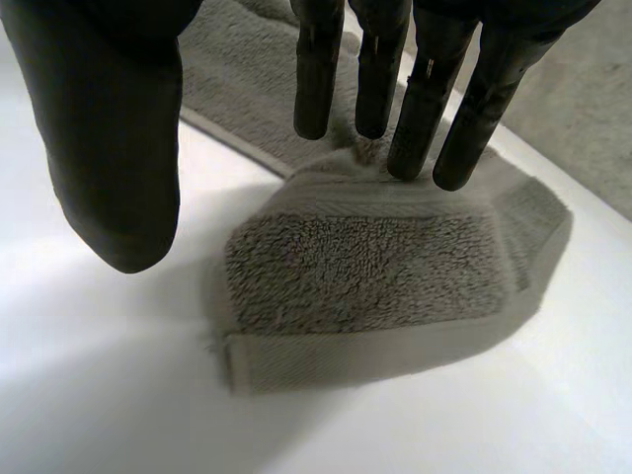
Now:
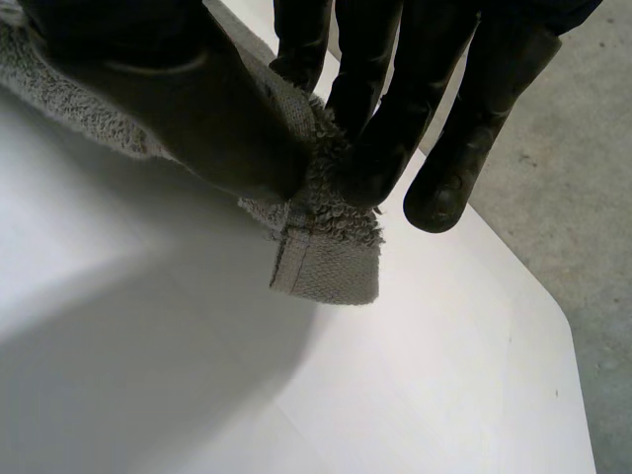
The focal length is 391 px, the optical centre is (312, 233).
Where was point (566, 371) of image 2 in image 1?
out of view
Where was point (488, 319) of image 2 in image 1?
out of view
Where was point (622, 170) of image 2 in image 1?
out of view
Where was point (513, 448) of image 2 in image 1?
out of view
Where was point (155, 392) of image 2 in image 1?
out of view
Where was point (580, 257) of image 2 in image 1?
out of view
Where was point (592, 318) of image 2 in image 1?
out of view
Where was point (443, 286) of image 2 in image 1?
out of view
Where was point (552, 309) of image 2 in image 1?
out of view
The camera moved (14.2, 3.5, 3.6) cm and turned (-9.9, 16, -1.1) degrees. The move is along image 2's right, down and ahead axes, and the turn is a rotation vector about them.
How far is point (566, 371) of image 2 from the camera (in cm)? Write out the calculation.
Same point in image 1: out of view, so can't triangulate
Depth by eye ≈ 45.9 cm
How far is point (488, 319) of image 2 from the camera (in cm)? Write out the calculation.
Same point in image 1: out of view, so can't triangulate
Depth by eye ≈ 39.9 cm
